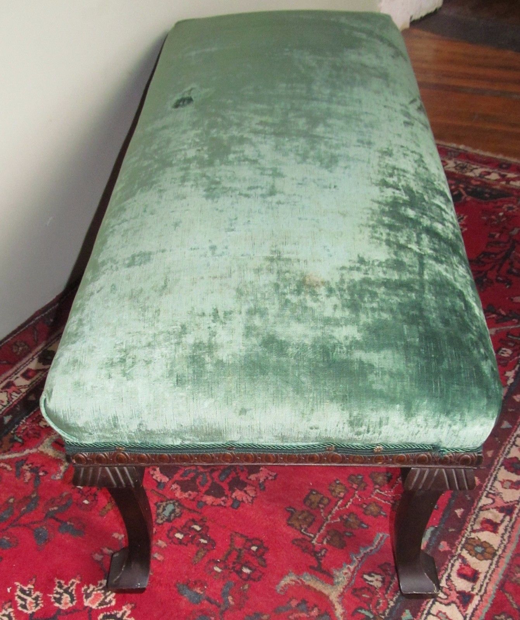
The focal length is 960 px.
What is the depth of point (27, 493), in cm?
147.7
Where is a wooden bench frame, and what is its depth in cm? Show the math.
Position in the image: (406, 520)
Endpoints: (74, 483), (474, 486)
Size in the image = sqrt((474 - 74)^2 + (486 - 483)^2) = 400 px
True size: about 49.5 cm
Distance = focal length * true size / size in the image = 960 * 49.5 / 400 = 118.8 cm
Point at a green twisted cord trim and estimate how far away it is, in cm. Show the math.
Position in the image: (273, 448)
Endpoints: (65, 448), (481, 448)
Size in the image = 481 - 65 = 416 px
True size: about 48.8 cm
Distance = focal length * true size / size in the image = 960 * 48.8 / 416 = 112.6 cm
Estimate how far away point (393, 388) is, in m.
1.073
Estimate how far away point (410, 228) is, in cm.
120.9
